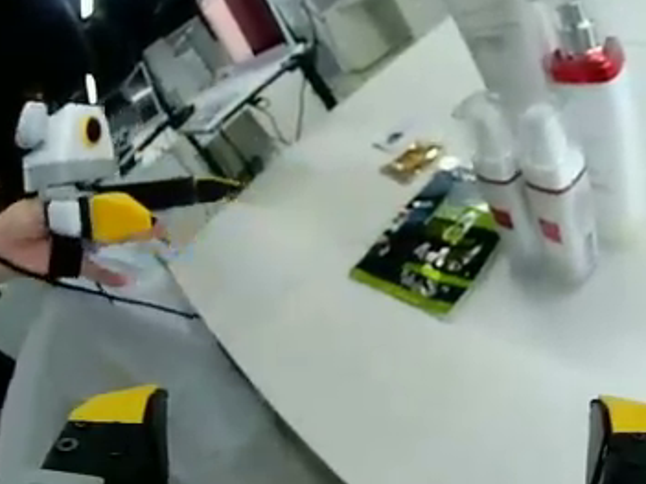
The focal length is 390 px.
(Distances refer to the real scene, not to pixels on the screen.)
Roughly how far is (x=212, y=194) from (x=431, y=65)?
519 millimetres

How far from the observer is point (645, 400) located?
133mm

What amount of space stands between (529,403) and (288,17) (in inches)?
30.24

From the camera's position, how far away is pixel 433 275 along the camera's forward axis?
283 millimetres

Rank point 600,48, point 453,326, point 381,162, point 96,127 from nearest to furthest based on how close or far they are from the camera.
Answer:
point 600,48
point 453,326
point 96,127
point 381,162

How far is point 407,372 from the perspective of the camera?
238mm

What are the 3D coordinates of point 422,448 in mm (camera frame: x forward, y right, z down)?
(194, 53, 119)

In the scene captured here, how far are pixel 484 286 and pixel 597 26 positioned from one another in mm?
181

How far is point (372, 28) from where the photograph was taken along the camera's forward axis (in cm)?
348.8

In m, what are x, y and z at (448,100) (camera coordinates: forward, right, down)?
(0.491, 0.171, -0.196)

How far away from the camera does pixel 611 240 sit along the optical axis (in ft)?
0.662

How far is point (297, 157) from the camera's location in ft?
2.078

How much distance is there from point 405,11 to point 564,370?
3268 millimetres

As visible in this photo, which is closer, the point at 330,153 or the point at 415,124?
the point at 415,124

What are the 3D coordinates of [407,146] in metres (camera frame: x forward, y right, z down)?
(0.456, 0.103, -0.117)

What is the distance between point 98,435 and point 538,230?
0.715ft

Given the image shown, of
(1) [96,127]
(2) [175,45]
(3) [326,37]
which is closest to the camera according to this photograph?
(1) [96,127]

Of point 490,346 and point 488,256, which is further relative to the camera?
point 488,256

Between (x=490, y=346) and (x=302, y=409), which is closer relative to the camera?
(x=490, y=346)

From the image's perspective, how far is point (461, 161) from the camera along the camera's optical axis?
1.219 ft

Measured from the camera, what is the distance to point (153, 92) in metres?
1.334

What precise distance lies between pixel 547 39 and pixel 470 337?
0.598ft

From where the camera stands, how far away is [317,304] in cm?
34.0
